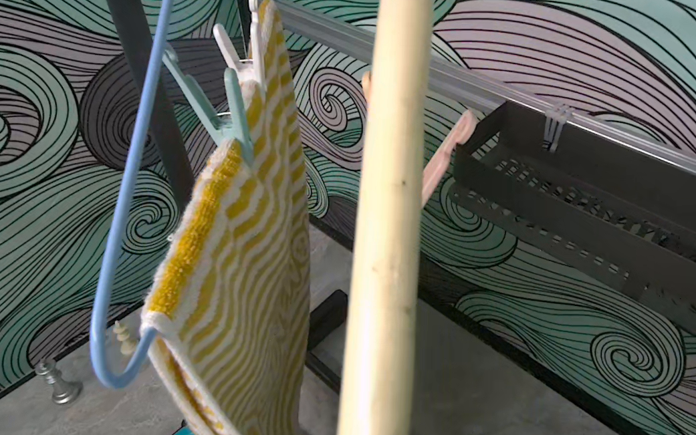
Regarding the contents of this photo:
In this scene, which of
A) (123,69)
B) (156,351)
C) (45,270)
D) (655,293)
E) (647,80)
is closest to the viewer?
(156,351)

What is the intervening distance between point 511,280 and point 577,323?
0.11 meters

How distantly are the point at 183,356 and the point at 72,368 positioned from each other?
2.173ft

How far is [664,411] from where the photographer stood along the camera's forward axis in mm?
570

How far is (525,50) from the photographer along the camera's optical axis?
0.49 meters

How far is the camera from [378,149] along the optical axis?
85 mm

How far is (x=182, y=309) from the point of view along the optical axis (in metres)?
0.19

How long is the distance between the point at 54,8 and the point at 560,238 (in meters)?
0.63

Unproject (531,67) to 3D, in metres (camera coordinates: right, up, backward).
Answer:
(0.216, 0.163, -0.499)

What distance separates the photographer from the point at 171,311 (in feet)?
0.60

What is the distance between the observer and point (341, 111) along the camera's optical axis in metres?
0.78

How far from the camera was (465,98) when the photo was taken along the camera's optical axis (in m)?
0.54

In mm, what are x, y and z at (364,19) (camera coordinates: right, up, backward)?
(28, 263, -640)

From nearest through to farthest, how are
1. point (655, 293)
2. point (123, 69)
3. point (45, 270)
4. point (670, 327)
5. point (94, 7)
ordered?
point (655, 293) < point (670, 327) < point (94, 7) < point (123, 69) < point (45, 270)

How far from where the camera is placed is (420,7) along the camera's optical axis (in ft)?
0.31

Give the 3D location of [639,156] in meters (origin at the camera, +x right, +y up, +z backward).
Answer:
(0.296, 0.058, -0.420)

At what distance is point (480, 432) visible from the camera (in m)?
0.62

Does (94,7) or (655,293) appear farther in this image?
(94,7)

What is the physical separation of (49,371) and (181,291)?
628 mm

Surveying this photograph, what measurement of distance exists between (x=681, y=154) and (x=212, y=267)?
0.45m

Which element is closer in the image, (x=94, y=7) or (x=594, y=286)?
(x=594, y=286)

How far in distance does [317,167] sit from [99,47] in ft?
1.28
